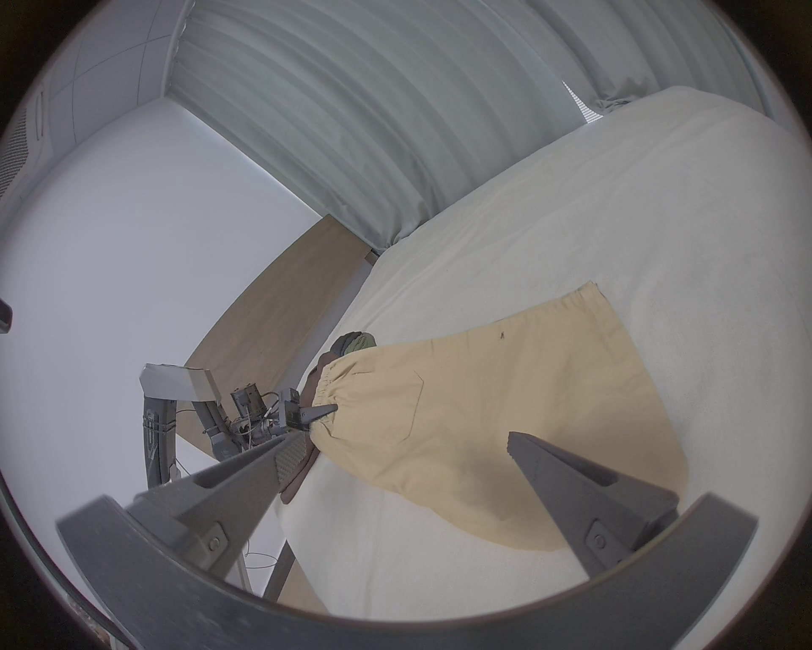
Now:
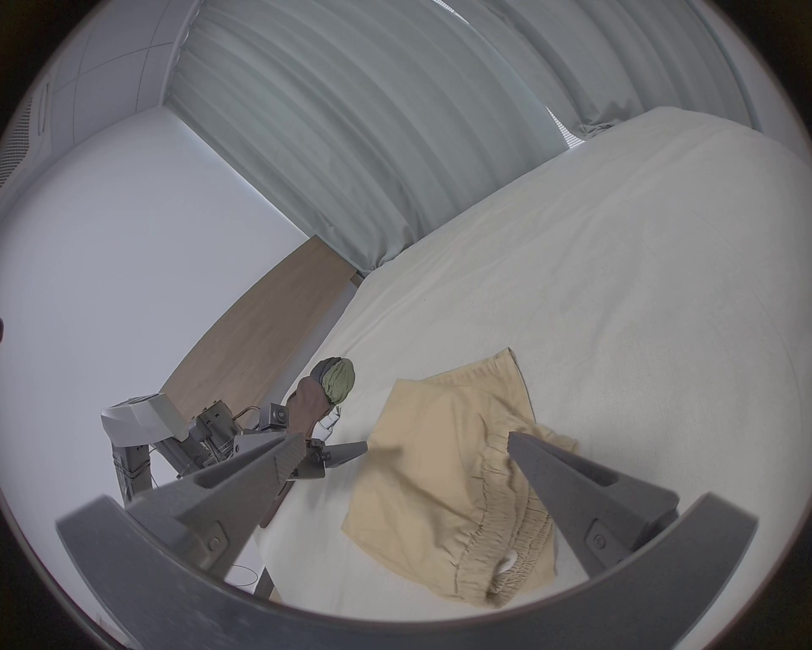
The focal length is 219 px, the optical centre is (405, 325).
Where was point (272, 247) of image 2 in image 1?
[285, 228]
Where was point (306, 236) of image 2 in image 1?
[319, 216]
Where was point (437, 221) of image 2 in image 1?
[453, 196]
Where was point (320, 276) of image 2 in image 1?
[335, 255]
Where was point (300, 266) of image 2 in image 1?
[314, 245]
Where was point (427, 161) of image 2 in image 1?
[442, 135]
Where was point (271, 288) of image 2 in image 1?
[287, 268]
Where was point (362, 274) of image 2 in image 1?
[376, 252]
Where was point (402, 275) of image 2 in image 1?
[420, 250]
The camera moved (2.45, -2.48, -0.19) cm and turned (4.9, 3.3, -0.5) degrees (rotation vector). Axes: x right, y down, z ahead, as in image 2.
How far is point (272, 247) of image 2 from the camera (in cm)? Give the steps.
In image 1: (285, 228)
Lens distortion: too large to triangulate
Estimated depth ≈ 120.1 cm
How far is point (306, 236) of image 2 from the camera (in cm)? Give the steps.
In image 1: (319, 216)
Lens distortion: too large to triangulate
Estimated depth ≈ 139.5 cm
